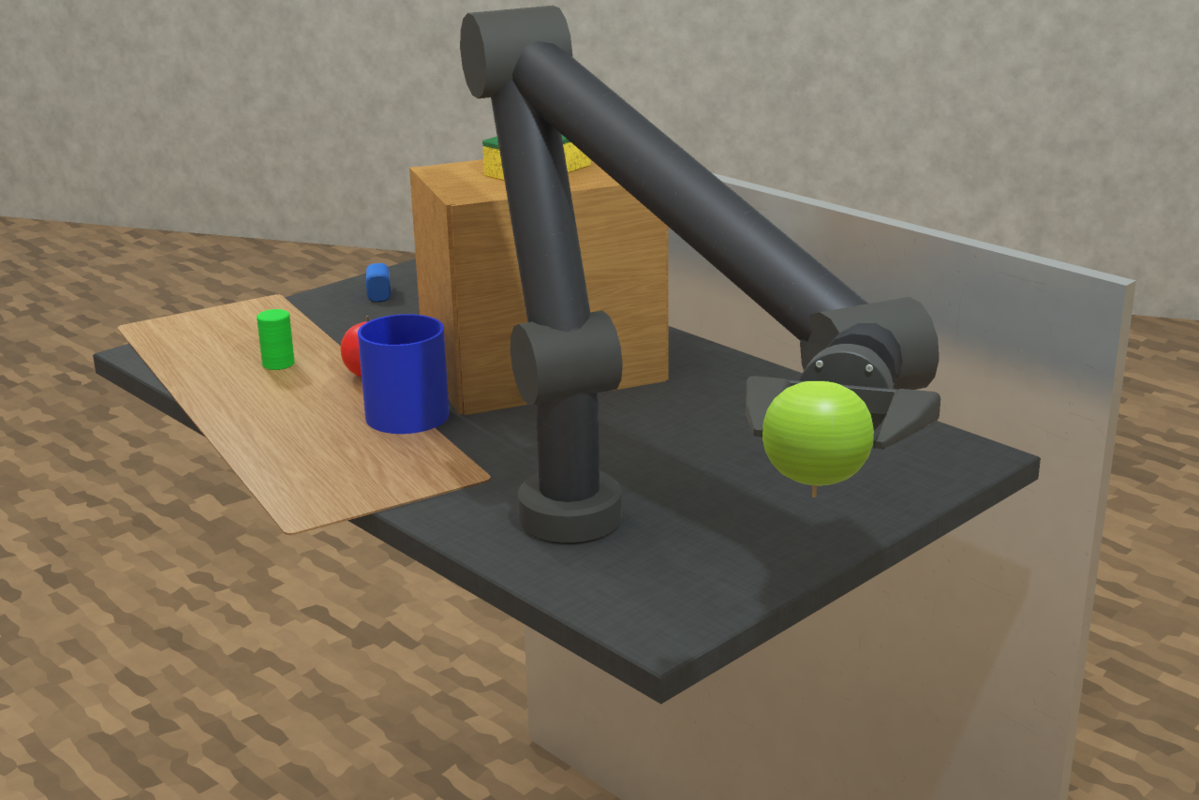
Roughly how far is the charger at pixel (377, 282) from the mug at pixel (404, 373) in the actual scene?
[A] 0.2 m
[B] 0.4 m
[B]
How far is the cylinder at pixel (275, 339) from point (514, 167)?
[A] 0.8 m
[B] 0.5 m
[B]
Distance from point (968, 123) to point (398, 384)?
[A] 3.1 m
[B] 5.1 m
[A]
